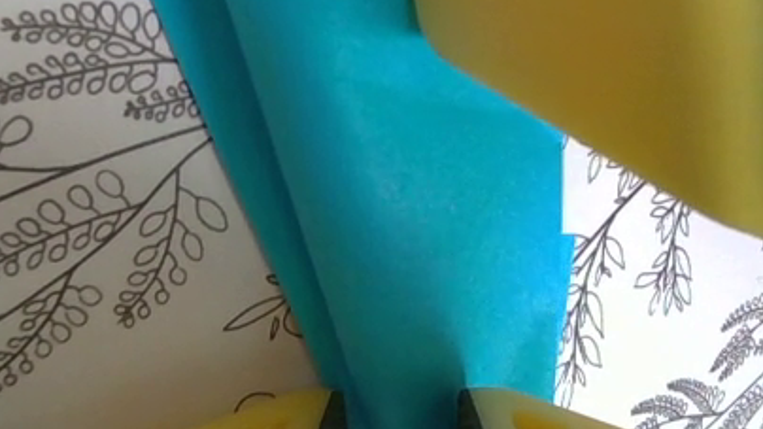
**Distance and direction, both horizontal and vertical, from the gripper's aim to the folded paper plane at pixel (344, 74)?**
Left by 0.007 metres, up by 0.043 metres

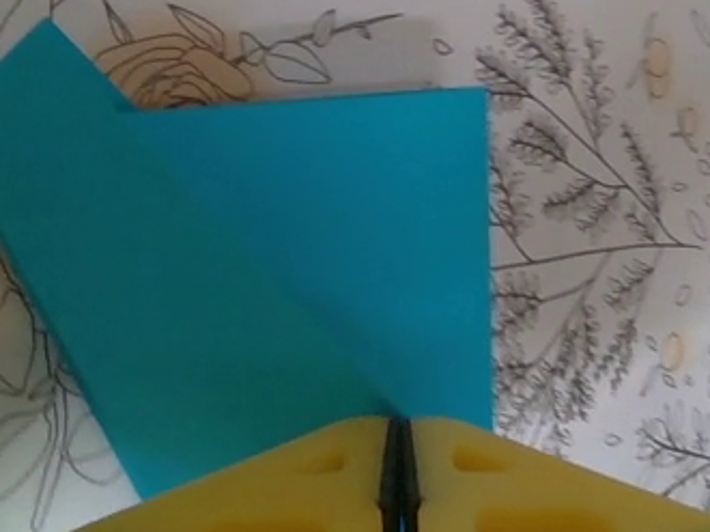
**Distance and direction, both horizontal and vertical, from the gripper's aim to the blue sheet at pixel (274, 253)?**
Left by 0.018 metres, up by 0.006 metres

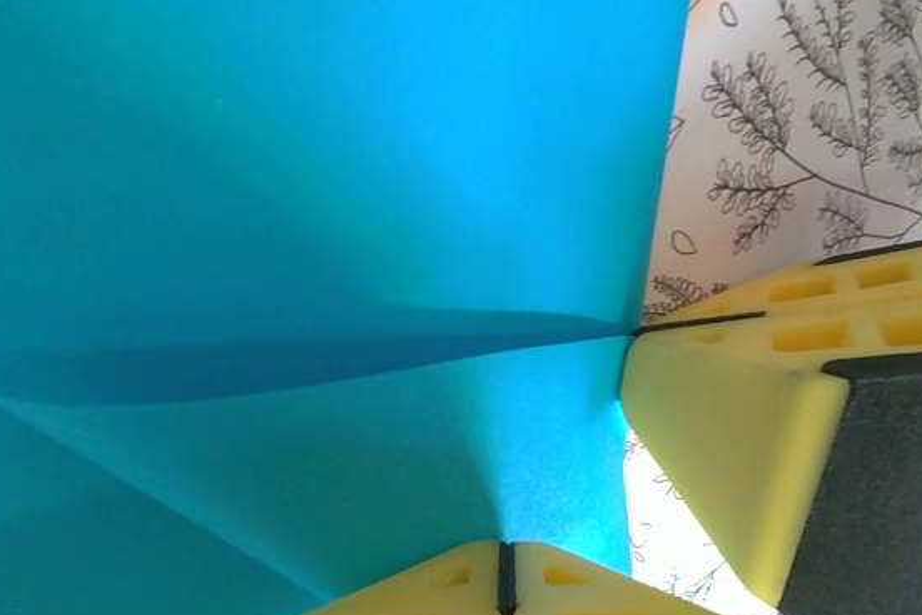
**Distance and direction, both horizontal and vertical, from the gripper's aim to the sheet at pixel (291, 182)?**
Left by 0.025 metres, up by 0.055 metres

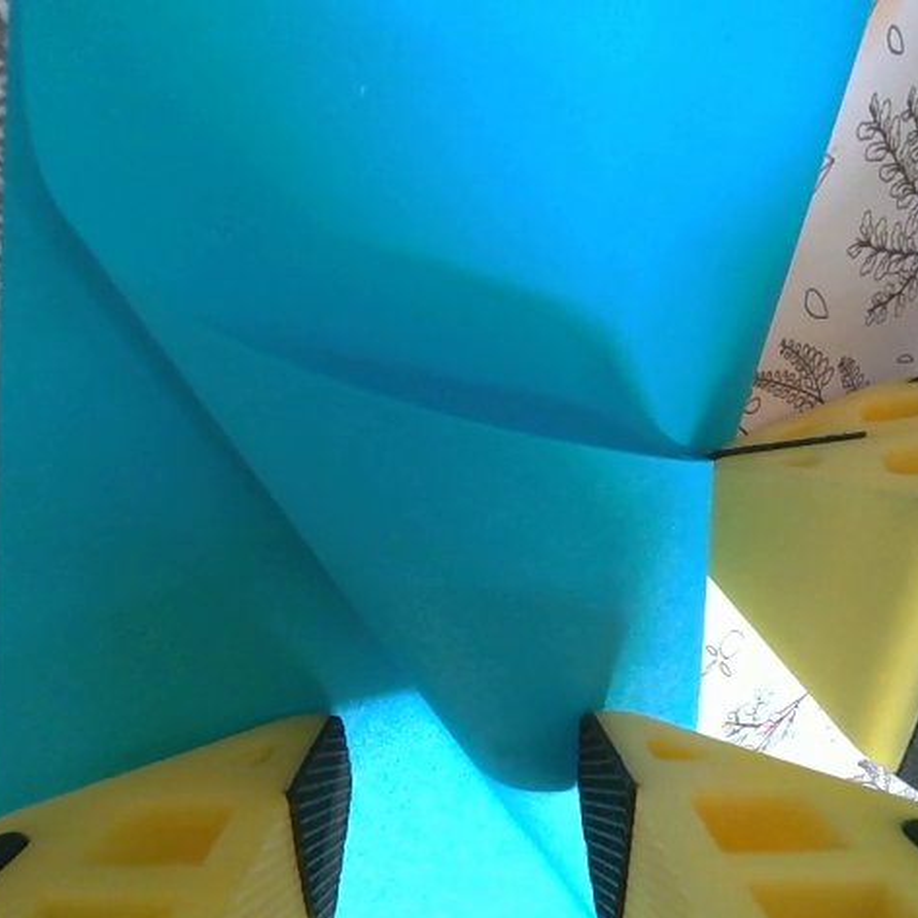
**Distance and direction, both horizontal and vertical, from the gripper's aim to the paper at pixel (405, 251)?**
Left by 0.006 metres, up by 0.058 metres

